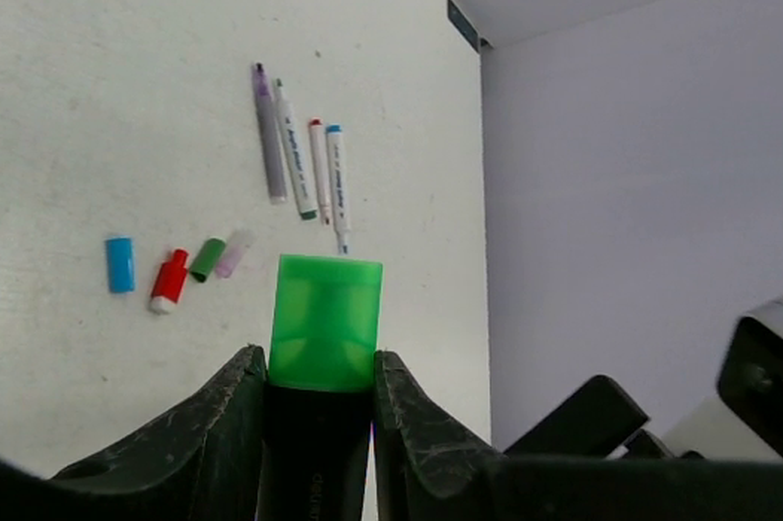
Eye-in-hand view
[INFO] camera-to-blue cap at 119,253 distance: 328 mm.
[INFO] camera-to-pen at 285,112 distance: 459 mm.
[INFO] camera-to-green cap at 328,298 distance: 140 mm.
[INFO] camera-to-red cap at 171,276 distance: 353 mm.
